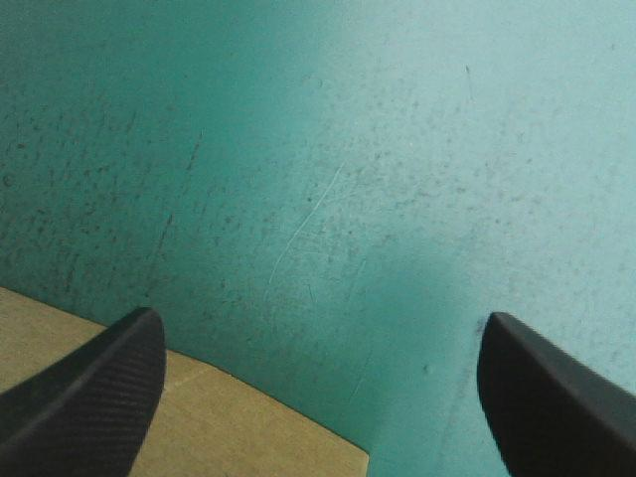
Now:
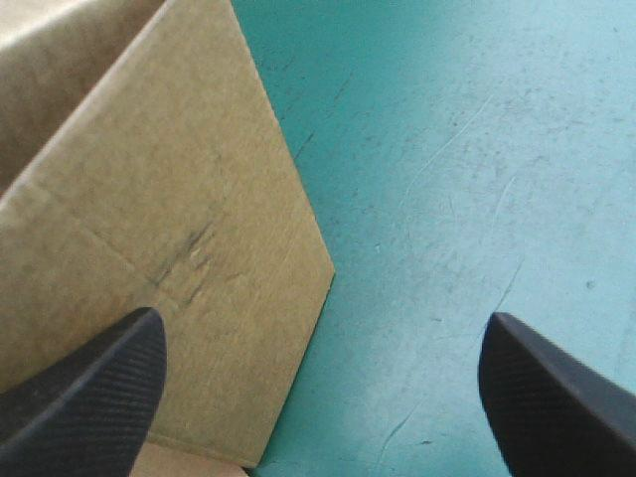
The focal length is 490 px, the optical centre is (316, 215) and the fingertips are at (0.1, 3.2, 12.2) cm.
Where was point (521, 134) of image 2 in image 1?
[371, 210]
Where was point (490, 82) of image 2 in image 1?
[341, 146]
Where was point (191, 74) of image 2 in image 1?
out of view
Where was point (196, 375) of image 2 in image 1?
out of view
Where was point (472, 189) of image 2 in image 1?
[328, 275]
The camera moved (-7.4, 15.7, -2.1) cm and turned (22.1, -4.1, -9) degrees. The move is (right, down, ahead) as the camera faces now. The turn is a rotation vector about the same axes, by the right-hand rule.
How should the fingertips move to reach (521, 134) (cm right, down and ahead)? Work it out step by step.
In image 1: (371, 210)
Lens distortion: small
With the camera's turn undone = (371, 210) rotated by (-22.1, 4.1, 9) degrees = (397, 421)
Disparity in y = 421 - 134 = 287 px
Pixels from centre = 421 - 215 = 206 px
Depth = (focal length * move down - pixels from centre * move ahead) / disparity = (490 * 15.7 - 206 * (-2.1)) / 287 = (7693 - (-432.6)) / 287 = 8125.6 / 287 = 28.3 cm
Right of the camera ≈ 11.7 cm
Down from the camera ≈ -4.6 cm
Offset = (right, down, depth) - fingertips = (11.7, -4.6, 28.3) - (0.1, 3.2, 12.2) = (11.6, -7.8, 16.1) cm
Between the fingers? no
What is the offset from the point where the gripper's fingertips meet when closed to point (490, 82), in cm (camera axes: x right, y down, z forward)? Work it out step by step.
In image 1: (341, 146)
Lens distortion: small
With the camera's turn undone = (341, 146) rotated by (-22.1, 4.1, 9) degrees = (373, 345)
Disparity in y = 345 - 82 = 263 px
Pixels from centre = 345 - 215 = 130 px
Depth = (focal length * move down - pixels from centre * move ahead) / disparity = (490 * 15.7 - 130 * (-2.1)) / 263 = (7693 - (-273)) / 263 = 7966 / 263 = 30.3 cm
Right of the camera ≈ 10.6 cm
Down from the camera ≈ -8.1 cm
Offset = (right, down, depth) - fingertips = (10.6, -8.1, 30.3) - (0.1, 3.2, 12.2) = (10.5, -11.3, 18.1) cm
Between the fingers? no
